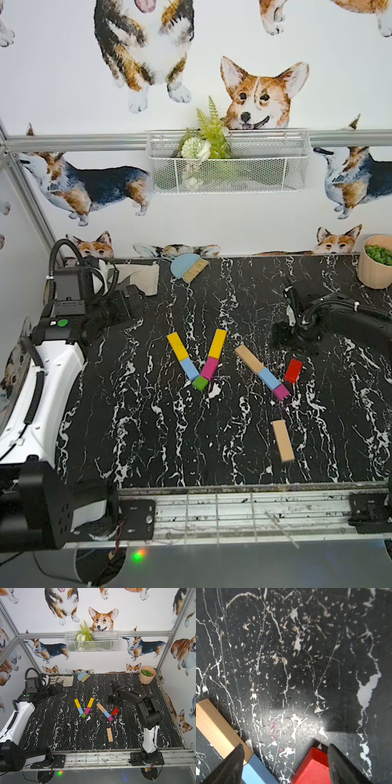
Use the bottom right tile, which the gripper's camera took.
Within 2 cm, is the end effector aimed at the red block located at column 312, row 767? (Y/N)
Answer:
N
